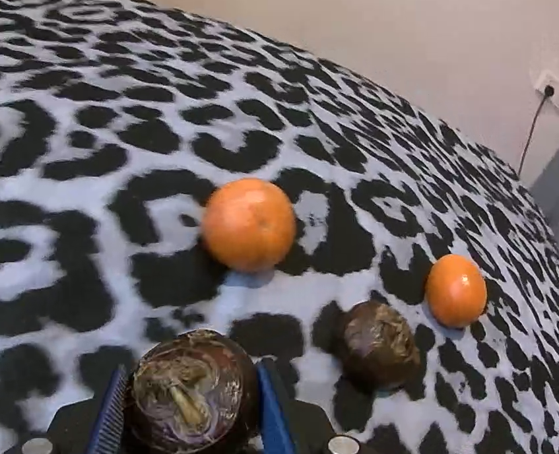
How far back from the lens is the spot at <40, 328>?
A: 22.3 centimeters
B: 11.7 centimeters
B
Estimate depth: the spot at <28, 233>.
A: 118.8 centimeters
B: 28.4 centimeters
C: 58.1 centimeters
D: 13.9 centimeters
D
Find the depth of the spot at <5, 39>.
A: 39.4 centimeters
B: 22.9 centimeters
B
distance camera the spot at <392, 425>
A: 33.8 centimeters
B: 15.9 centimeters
B
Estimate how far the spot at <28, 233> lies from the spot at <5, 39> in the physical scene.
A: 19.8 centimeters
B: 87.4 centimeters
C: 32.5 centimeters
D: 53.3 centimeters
A
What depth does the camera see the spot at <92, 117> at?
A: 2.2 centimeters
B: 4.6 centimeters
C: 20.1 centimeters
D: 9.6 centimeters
C
